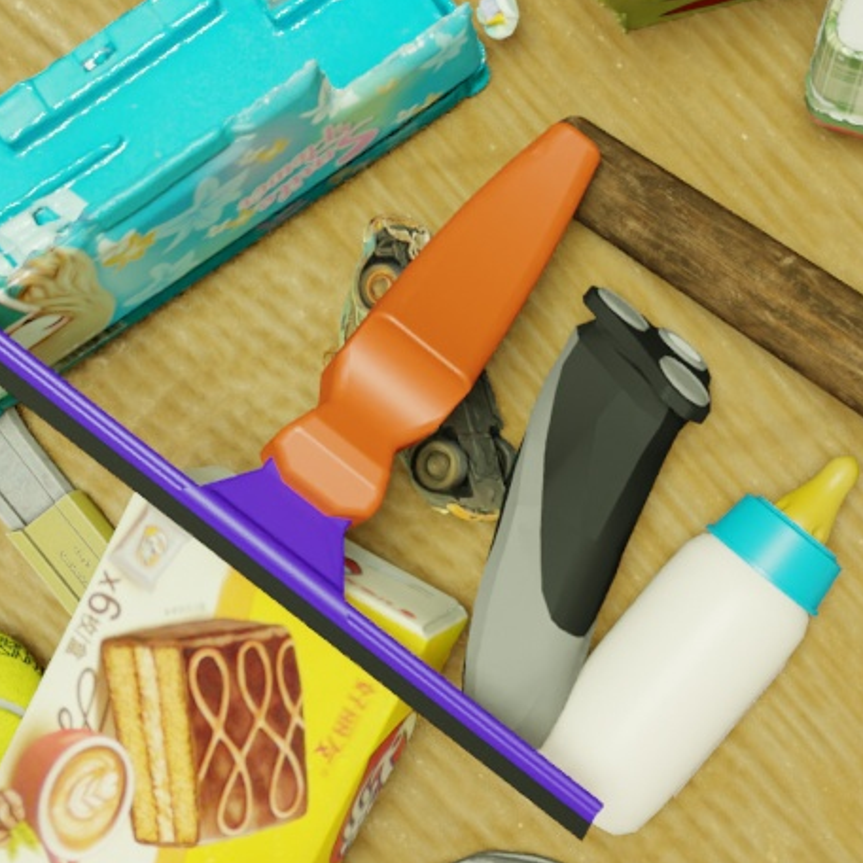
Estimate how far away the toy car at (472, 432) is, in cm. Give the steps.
Edge pixels: (370, 223), (490, 521)
Actual span across the view ≈ 11.2 cm
Span in pixels = √((490 − 370)² + (521 − 223)²) = 321 px
Focal length ≈ 1740 px
Depth = focal length × actual span ÷ span in pixels = 1740 × 11.2 ÷ 321 = 60.7 cm
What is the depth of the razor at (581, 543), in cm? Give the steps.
Edge pixels: (661, 327), (479, 702)
Actual span across the view ≈ 13.7 cm
Span in pixels = √((661 − 479)² + (702 − 327)²) = 417 px
Depth = focal length × actual span ÷ span in pixels = 1740 × 13.7 ÷ 417 = 57.2 cm
